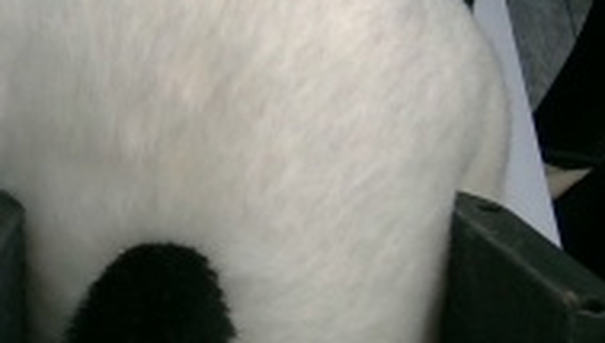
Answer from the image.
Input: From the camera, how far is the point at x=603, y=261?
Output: About 34.7 centimeters.
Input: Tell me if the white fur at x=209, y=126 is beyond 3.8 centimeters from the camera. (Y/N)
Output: Y
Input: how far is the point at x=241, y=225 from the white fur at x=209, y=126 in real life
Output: The distance is about 1.1 centimeters.
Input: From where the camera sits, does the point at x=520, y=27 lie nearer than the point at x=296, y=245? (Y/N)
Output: N
